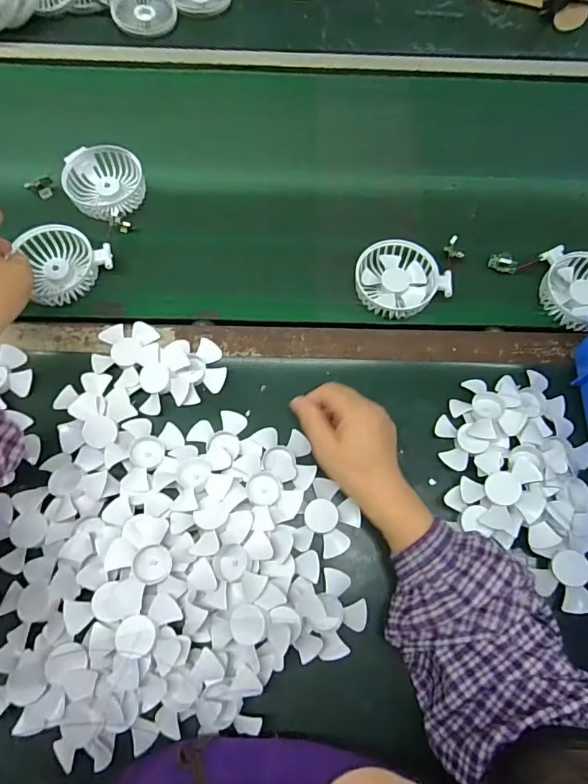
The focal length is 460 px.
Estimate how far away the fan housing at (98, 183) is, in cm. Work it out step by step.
Edges: (60, 182), (145, 182)
Real size ≈ 10.5 cm
Apparent size = 145 - 60 = 85 px
Distance = focal length × real size / apparent size = 460 × 10.5 / 85 = 56.8 cm
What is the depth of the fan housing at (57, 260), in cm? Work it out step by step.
Edges: (12, 247), (111, 247)
Real size ≈ 11.2 cm
Apparent size = 111 - 12 = 99 px
Distance = focal length × real size / apparent size = 460 × 11.2 / 99 = 52.0 cm
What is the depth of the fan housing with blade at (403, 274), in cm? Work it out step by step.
Edges: (354, 279), (452, 279)
Real size ≈ 11.1 cm
Apparent size = 452 - 354 = 98 px
Distance = focal length × real size / apparent size = 460 × 11.1 / 98 = 52.1 cm
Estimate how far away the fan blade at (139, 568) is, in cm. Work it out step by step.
Edges: (137, 515), (137, 614)
Real size ≈ 8.5 cm
Apparent size = 614 - 515 = 99 px
Distance = focal length × real size / apparent size = 460 × 8.5 / 99 = 39.5 cm
